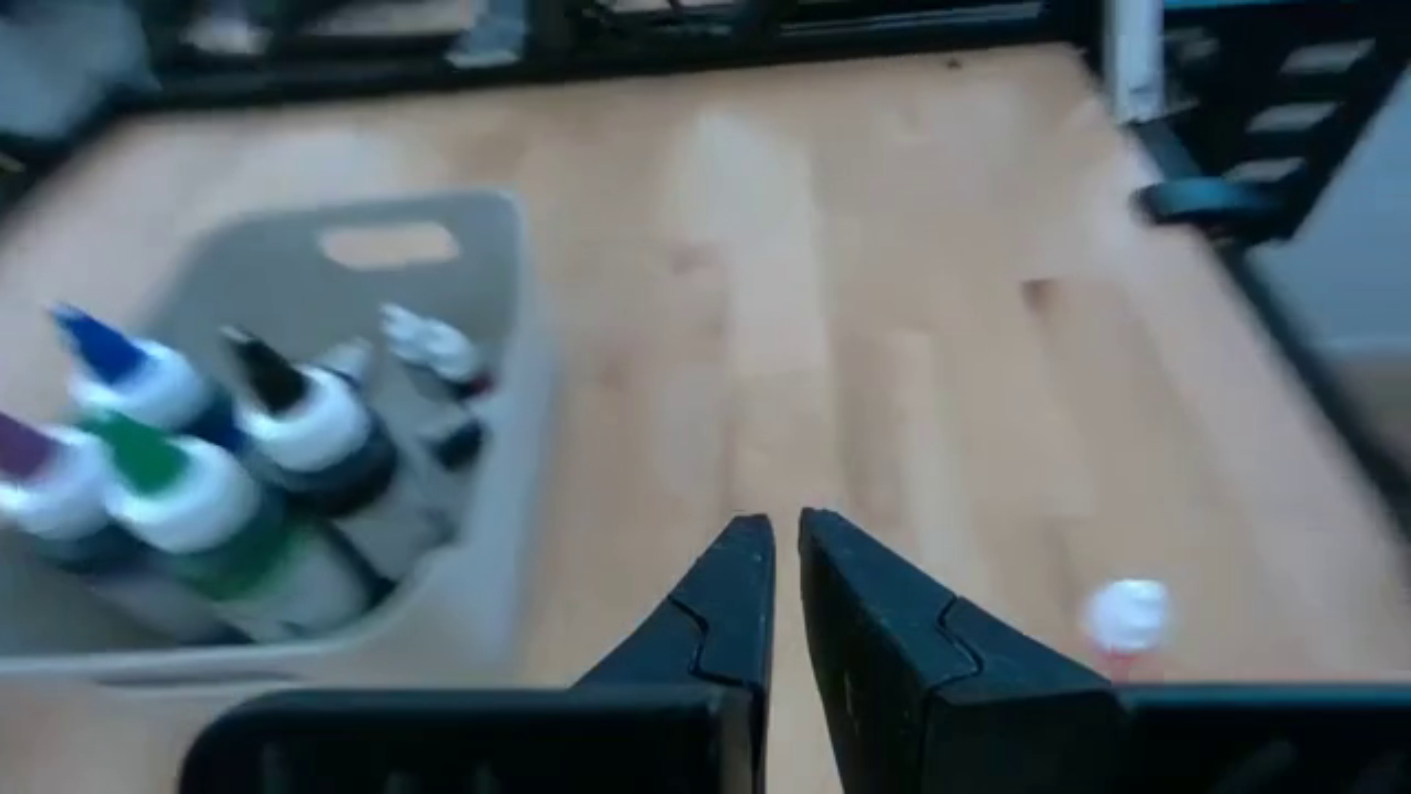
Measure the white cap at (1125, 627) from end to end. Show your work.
True size ≈ 2.1 cm
Endpoints: (1125, 581), (1125, 653)
Size in the image = 653 - 581 = 72 px
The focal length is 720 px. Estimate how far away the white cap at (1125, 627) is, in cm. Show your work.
Depth = focal length * true size / size in the image = 720 * 2.1 / 72 = 21.0 cm
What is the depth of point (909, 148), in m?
0.435
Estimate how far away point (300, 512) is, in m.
0.209
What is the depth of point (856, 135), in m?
0.450
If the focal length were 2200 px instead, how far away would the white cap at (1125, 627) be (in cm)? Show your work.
Depth = focal length * true size / size in the image = 2200 * 2.1 / 72 = 64.2 cm
